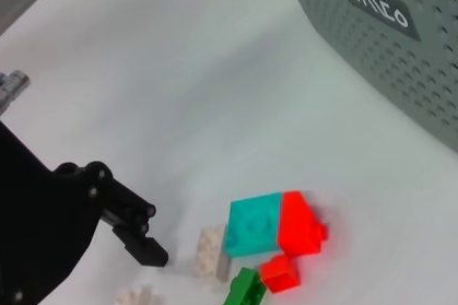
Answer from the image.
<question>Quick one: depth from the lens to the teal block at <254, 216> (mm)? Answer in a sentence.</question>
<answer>From where the picture was taken, the teal block at <254, 216> is about 355mm away.</answer>
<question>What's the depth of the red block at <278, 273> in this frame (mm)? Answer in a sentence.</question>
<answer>Relative to the camera, the red block at <278, 273> sits at a depth of 322mm.</answer>
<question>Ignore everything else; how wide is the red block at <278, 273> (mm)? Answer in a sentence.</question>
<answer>The real width of the red block at <278, 273> is roughly 17mm.</answer>
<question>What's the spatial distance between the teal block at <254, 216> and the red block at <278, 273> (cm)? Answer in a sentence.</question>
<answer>In the real scene, the teal block at <254, 216> and the red block at <278, 273> are separated by 4.3cm, point to point.</answer>
